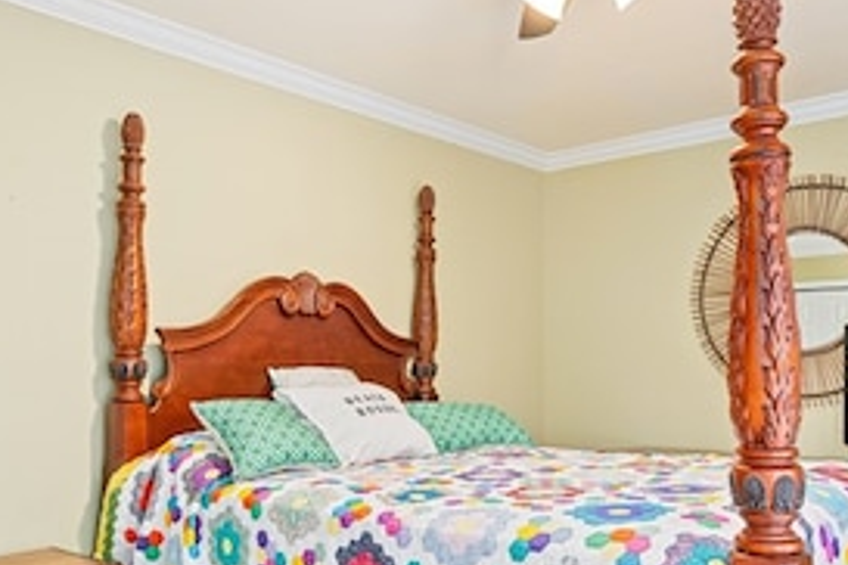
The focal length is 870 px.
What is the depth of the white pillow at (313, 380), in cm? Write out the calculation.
Opposite edges: (268, 380), (357, 375)
Physical span ≈ 36.4 cm
Span in pixels = √((357 - 268)² + (380 - 375)²) = 89 px
Distance = focal length · physical span / span in pixels = 870 · 36.4 / 89 = 355.8 cm
